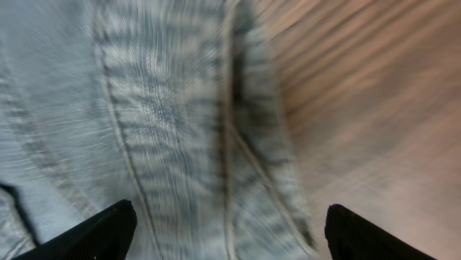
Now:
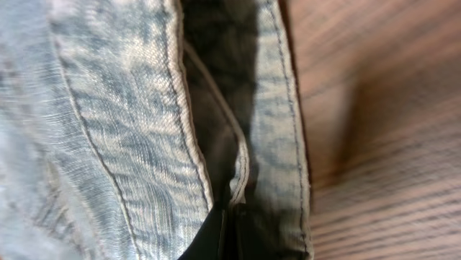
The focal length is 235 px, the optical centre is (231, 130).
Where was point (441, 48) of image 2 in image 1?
[359, 82]
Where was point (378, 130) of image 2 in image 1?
[329, 135]
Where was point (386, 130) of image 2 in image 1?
[334, 134]
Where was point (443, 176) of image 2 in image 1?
[368, 160]
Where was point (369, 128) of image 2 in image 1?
[323, 134]
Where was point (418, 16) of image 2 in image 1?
[345, 62]
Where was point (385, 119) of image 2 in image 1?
[332, 127]
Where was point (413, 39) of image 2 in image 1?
[344, 76]
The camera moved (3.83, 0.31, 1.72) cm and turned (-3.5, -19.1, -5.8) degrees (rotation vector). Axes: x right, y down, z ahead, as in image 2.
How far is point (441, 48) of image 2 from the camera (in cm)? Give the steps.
Same point in image 1: (359, 82)
Lens distortion: small
With the camera's turn undone = (359, 82) rotated by (3.5, 19.1, 5.8) degrees = (500, 72)
Parallax in x = 500 - 441 = 59 px
Pixels from centre = 500 - 231 = 269 px
Depth = (focal length * move right - pixels from centre * move ahead) / parallax = (235 * 3.83 - 269 * 1.72) / 59 = (900.05 - 462.68) / 59 = 437.37 / 59 = 7.4 cm
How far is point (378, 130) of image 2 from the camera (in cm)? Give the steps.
Same point in image 1: (329, 135)
Lens distortion: small
With the camera's turn undone = (329, 135) rotated by (3.5, 19.1, 5.8) degrees = (440, 137)
Parallax in x = 440 - 378 = 62 px
Pixels from centre = 440 - 231 = 209 px
Depth = (focal length * move right - pixels from centre * move ahead) / parallax = (235 * 3.83 - 209 * 1.72) / 62 = (900.05 - 359.48) / 62 = 540.57 / 62 = 8.7 cm
